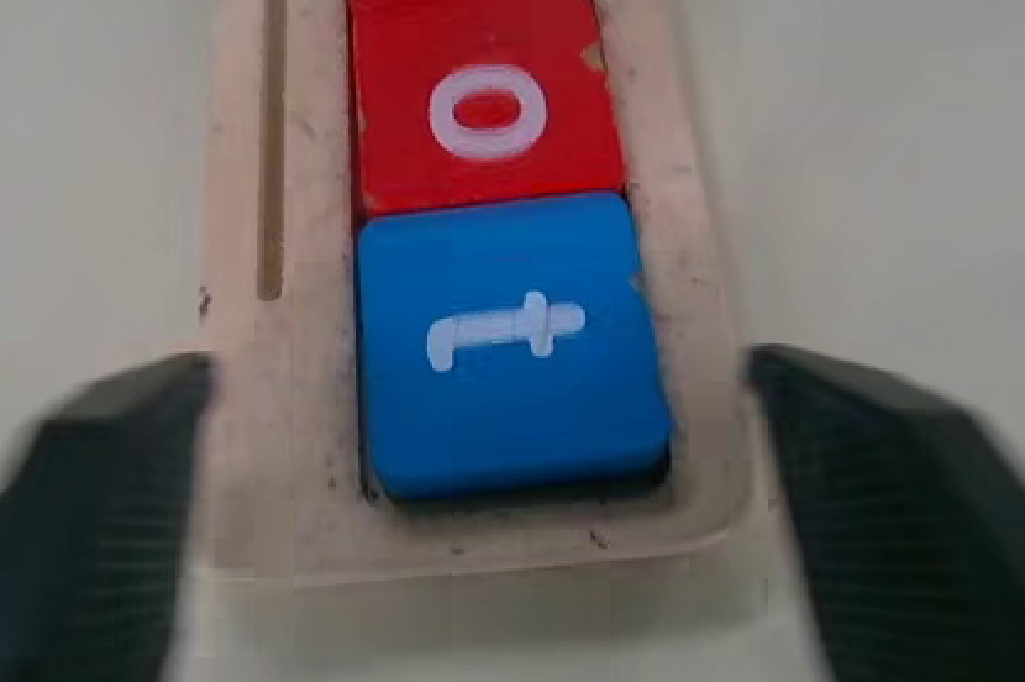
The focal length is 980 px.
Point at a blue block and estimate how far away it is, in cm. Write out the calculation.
Pixel: (510, 369)
Opposite edges: (362, 363), (651, 329)
Apparent size = √((651 − 362)² + (363 − 329)²) = 291 px
Actual size ≈ 3.0 cm
Depth = focal length × actual size ÷ apparent size = 980 × 3.0 ÷ 291 = 10.1 cm
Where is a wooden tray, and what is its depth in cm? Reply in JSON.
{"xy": [285, 510], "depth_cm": 10.3}
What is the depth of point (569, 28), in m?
0.118
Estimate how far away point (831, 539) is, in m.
0.083
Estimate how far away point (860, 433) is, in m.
0.079
